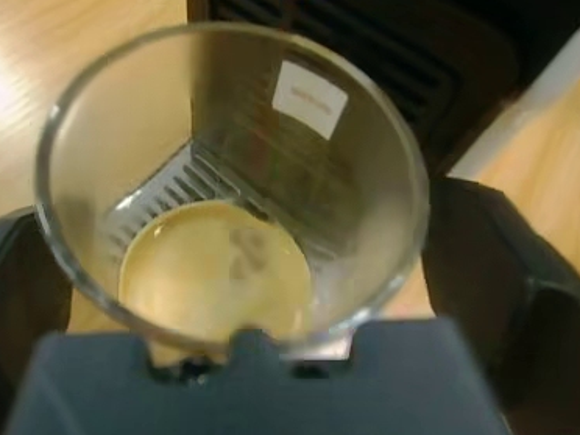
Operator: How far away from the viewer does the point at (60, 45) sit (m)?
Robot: Close to 0.227 m.
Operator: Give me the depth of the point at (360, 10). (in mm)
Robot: About 102 mm from the camera.
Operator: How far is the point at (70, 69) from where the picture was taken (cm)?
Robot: It's roughly 22.1 cm from the lens.
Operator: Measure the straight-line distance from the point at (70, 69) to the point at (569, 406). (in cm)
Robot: Best guess: 23.3 cm.
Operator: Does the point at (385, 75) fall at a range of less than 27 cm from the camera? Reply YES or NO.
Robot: YES
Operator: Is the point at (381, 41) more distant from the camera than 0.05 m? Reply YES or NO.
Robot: YES
